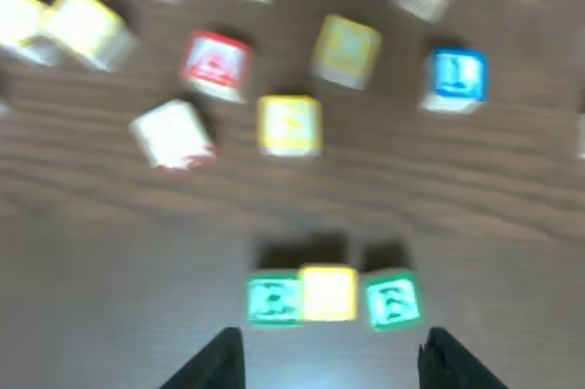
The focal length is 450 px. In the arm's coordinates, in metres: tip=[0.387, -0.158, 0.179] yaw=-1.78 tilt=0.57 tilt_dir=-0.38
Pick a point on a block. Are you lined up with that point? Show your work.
Block: pixel (346, 52)
Where the gripper would land: (295, 284)
Gap right in the image ≈ 0.027 m
Gap up in the image ≈ 0.138 m
Image right, in the arm's axes = (cos(yaw), sin(yaw)) = (cos(-1.78), sin(-1.78)) = (-0.208, -0.978)
Image up, in the arm's axes = (-sin(yaw), cos(yaw)) = (0.978, -0.208)
Move = gap right × image right + gap up × image up = 0.027 × (-0.208, -0.978) + 0.138 × (0.978, -0.208) = (0.129, -0.055) m
Target = tip + move = (0.387, -0.158) + (0.129, -0.055) = (0.516, -0.213) m
Distance to move = √(0.129² + (-0.055)²) = 0.140 m
Lined up (within 0.02 m)? 0.140 ≥ 0.02, so no
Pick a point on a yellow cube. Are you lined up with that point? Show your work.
Yellow cube: pixel (328, 279)
Where the gripper would land: (295, 284)
Gap right in the image ≈ 0.019 m
Gap up in the image ≈ 0.003 m
Image right, in the arm's axes = (cos(yaw), sin(yaw)) = (cos(-1.78), sin(-1.78)) = (-0.208, -0.978)
Image up, in the arm's axes = (-sin(yaw), cos(yaw)) = (0.978, -0.208)
Move = gap right × image right + gap up × image up = 0.019 × (-0.208, -0.978) + 0.003 × (0.978, -0.208) = (-0.001, -0.019) m
Target = tip + move = (0.387, -0.158) + (-0.001, -0.019) = (0.386, -0.177) m
Distance to move = √((-0.001)² + (-0.019)²) = 0.019 m
Lined up (within 0.02 m)? 0.019 < 0.02, so yes
